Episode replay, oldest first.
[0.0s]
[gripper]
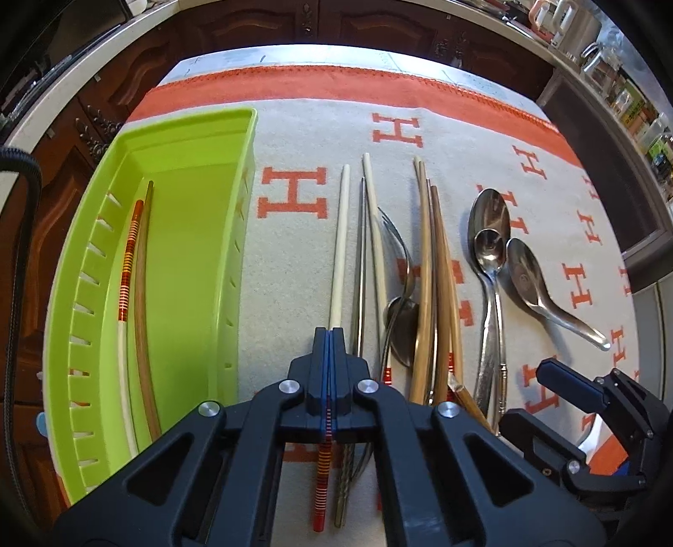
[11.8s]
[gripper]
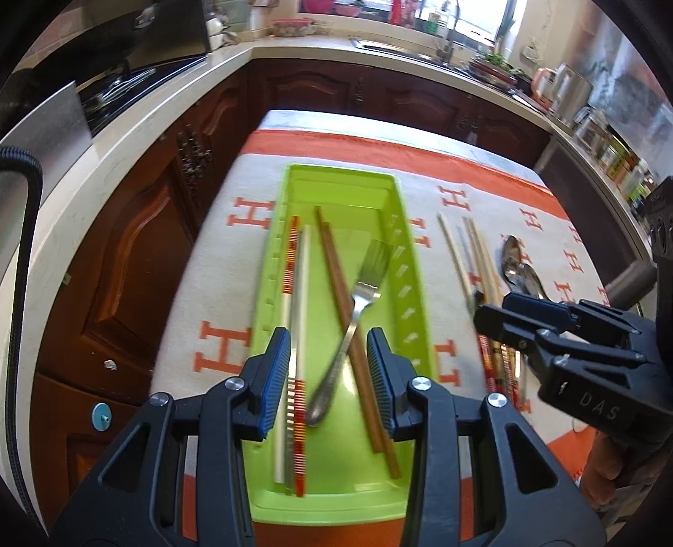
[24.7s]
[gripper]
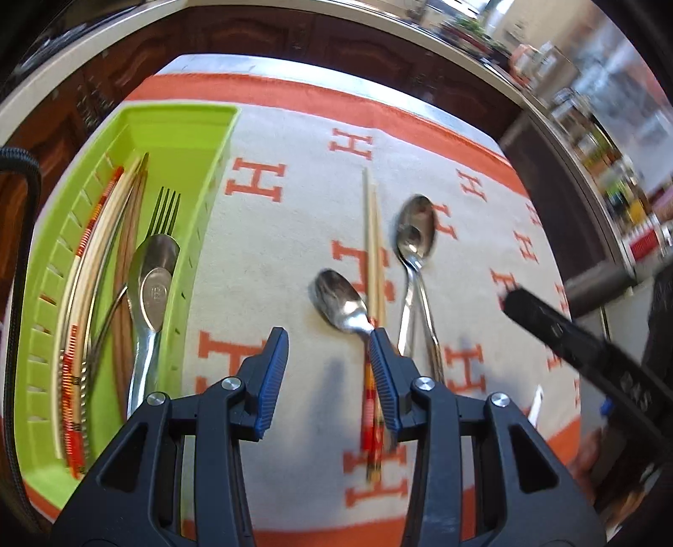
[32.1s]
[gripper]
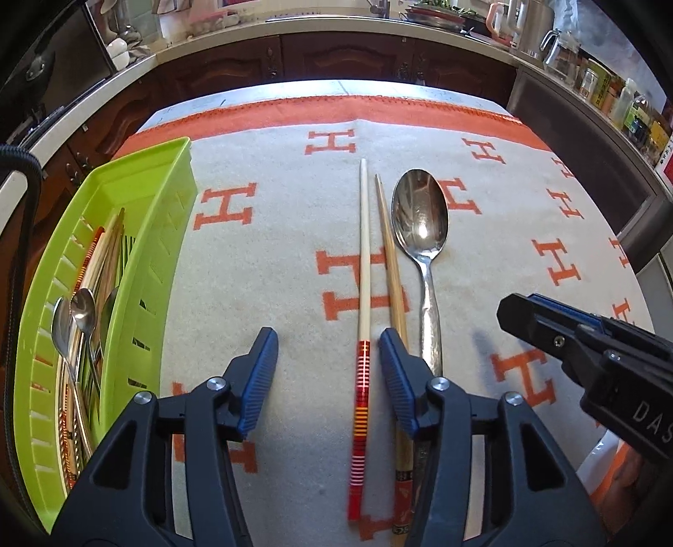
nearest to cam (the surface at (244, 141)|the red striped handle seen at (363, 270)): red striped handle seen at (363, 270)
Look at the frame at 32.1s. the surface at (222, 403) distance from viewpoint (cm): 7.1
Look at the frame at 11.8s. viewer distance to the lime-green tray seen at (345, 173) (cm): 25.8
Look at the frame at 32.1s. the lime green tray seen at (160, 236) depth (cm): 12.4
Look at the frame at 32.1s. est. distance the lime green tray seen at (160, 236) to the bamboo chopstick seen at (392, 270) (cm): 13.8
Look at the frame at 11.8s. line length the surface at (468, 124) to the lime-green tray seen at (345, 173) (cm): 73.9
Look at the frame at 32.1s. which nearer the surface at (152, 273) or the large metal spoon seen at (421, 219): surface at (152, 273)
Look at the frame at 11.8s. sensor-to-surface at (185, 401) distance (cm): 6.8
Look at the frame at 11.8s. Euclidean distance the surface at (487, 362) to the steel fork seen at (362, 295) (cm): 13.7
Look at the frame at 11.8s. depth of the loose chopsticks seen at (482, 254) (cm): 27.9
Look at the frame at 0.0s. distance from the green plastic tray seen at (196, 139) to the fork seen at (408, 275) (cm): 16.9
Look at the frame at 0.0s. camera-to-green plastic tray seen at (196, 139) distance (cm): 14.5
